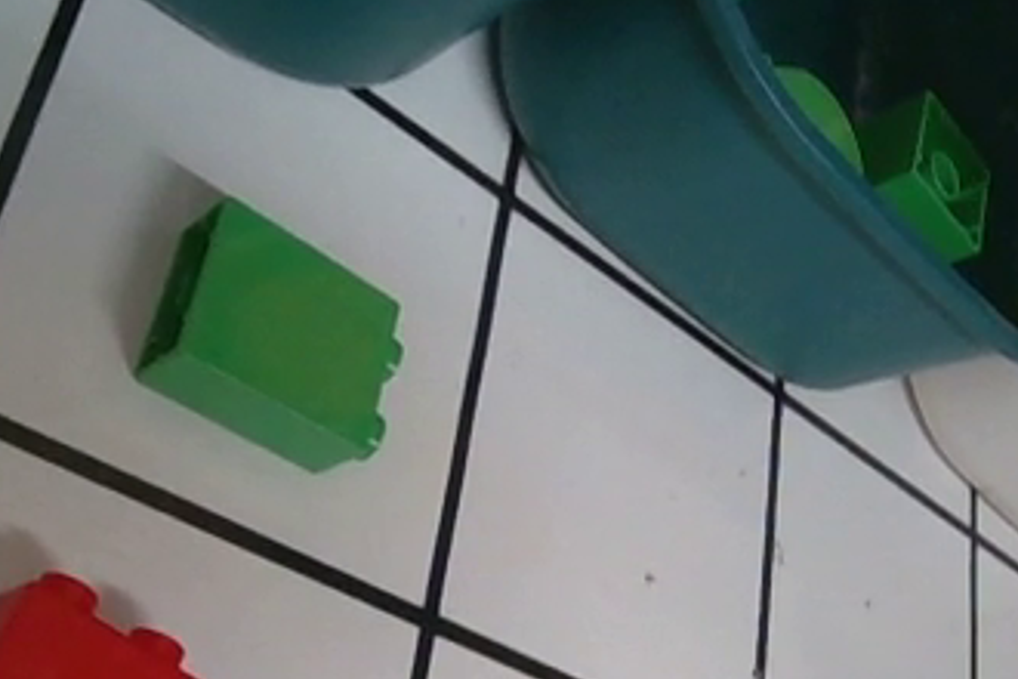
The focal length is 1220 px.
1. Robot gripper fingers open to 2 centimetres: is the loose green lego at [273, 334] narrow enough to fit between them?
Nope
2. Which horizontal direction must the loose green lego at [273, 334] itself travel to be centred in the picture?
Right
